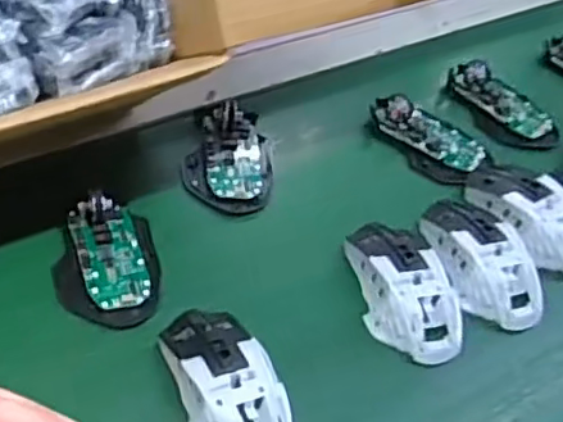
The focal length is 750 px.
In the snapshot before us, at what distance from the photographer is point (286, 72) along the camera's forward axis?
2.384 feet

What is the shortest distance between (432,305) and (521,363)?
7.4 cm

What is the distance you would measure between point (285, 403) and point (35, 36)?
283 millimetres

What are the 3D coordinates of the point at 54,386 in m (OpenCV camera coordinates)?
(-0.141, 0.110, 0.448)

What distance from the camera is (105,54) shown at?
0.494m

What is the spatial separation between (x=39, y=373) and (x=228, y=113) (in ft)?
0.922

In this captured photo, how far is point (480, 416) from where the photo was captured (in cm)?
51.6

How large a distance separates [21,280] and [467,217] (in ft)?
1.104

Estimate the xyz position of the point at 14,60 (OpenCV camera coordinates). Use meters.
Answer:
(-0.168, -0.095, 0.455)

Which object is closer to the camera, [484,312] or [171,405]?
[171,405]

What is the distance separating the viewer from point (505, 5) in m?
0.925

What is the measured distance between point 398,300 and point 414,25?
1.275 feet

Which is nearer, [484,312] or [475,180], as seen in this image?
[484,312]

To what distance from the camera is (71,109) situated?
1.486 ft

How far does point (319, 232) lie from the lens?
23.05 inches

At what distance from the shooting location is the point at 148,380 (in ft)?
1.550

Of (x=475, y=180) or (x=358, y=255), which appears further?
(x=475, y=180)

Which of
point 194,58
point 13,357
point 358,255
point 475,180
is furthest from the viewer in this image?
point 475,180

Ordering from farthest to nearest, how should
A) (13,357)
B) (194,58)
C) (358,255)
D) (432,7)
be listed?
(432,7), (358,255), (194,58), (13,357)

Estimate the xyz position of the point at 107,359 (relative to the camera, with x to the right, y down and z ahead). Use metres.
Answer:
(-0.114, 0.097, 0.474)

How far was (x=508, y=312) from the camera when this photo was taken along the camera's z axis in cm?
55.8

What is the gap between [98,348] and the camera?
47.8 centimetres

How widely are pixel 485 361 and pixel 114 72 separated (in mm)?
324
